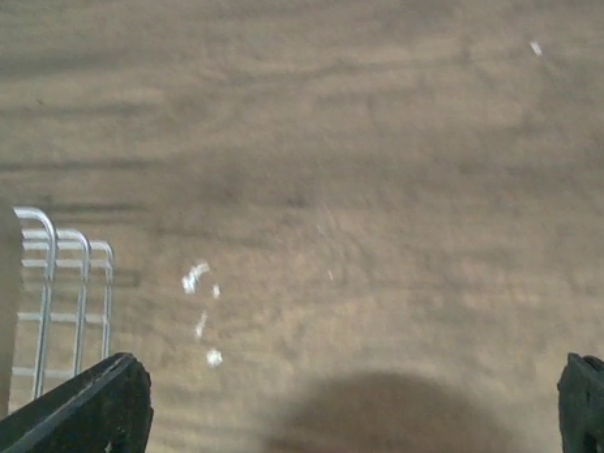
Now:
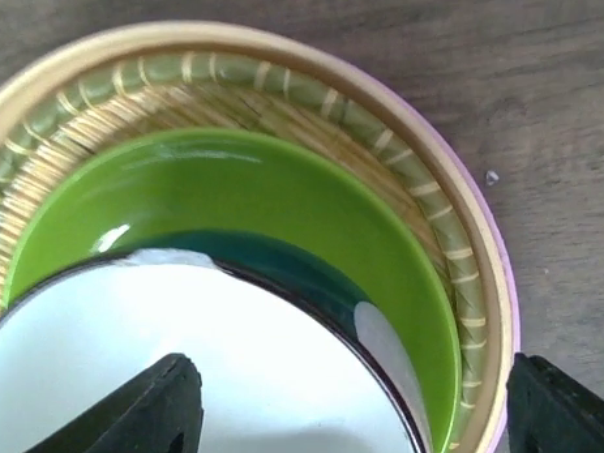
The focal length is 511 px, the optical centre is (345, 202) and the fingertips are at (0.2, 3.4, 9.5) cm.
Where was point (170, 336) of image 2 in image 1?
out of view
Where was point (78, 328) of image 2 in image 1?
out of view
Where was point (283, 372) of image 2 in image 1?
out of view
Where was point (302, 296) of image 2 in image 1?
out of view
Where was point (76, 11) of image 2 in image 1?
[309, 384]
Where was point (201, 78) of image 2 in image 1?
out of view
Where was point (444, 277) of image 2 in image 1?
out of view
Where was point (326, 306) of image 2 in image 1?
out of view
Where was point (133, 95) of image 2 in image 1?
out of view
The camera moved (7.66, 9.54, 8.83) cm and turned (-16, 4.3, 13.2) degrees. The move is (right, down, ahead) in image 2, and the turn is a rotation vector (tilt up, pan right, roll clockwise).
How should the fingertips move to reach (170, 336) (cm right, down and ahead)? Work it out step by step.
Match in image 1: out of view, so can't triangulate
Depth by eye ≈ 10.8 cm
Right of the camera = (x − centre x) × depth / focal length = (170 − 345) × 10.8 / 511 = -3.7 cm
Down from the camera = (y − centre y) × depth / focal length = (336 − 202) × 10.8 / 511 = 2.8 cm
From the fingertips = (right, down, depth) − fingertips = (-3.7, 2.8, 10.8) − (0.2, 3.4, 9.5) = (-3.9, -0.6, 1.3) cm
Would closing now pinch that exact spot? maybe
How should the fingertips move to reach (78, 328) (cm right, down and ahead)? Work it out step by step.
Match in image 1: out of view, so can't triangulate
Depth by eye ≈ 10.9 cm
Right of the camera = (x − centre x) × depth / focal length = (78 − 345) × 10.9 / 511 = -5.7 cm
Down from the camera = (y − centre y) × depth / focal length = (328 − 202) × 10.9 / 511 = 2.7 cm
From the fingertips = (right, down, depth) − fingertips = (-5.7, 2.7, 10.9) − (0.2, 3.4, 9.5) = (-5.9, -0.7, 1.4) cm
Would closing now pinch that exact spot? no
